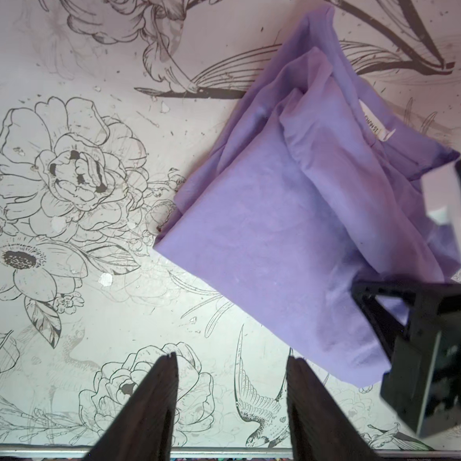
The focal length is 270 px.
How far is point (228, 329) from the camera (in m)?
0.27
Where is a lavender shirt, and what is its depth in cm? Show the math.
Position in the image: (276, 255)
Endpoints: (254, 318), (397, 117)
Apparent size = sqrt((397 - 254)^2 + (318 - 117)^2) = 247 px
Real size: about 20.9 cm
Depth = focal length * real size / apparent size = 270 * 20.9 / 247 = 22.8 cm
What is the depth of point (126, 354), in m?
0.26
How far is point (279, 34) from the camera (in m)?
0.20
